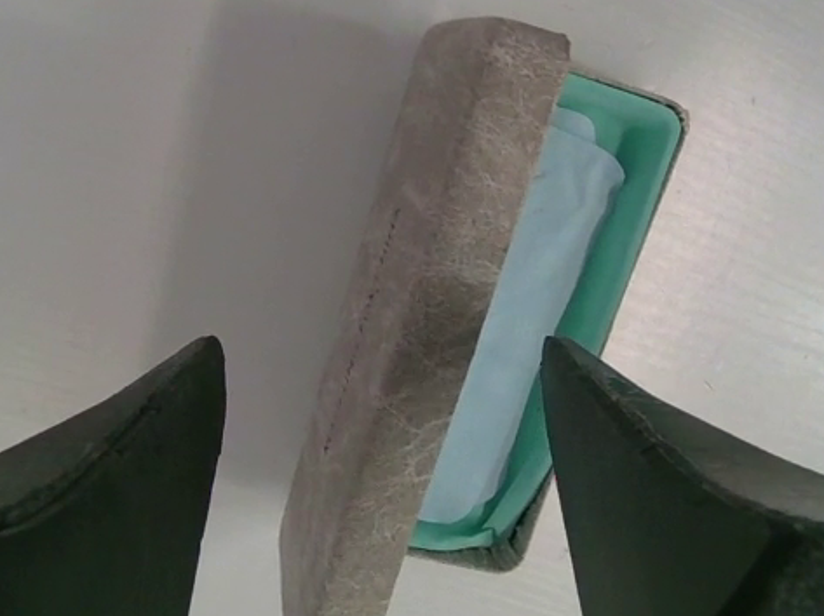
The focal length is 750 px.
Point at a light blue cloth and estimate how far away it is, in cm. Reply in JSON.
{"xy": [579, 173], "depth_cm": 23.2}
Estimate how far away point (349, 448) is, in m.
0.172
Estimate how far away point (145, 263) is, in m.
0.227
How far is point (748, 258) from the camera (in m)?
0.249
